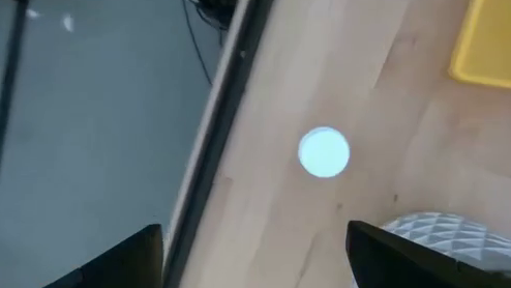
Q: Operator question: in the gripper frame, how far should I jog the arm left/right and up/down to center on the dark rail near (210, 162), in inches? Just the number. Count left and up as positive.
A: [0.9, -1.8]
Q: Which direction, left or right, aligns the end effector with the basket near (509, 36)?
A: right
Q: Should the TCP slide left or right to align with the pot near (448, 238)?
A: right
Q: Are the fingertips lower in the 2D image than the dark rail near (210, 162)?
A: yes
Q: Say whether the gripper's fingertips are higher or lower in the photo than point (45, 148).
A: lower
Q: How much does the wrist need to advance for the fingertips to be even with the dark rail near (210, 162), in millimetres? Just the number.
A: 221
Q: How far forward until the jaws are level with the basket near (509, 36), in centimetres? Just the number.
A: 19.2
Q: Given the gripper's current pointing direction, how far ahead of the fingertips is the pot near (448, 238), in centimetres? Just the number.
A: 9.3
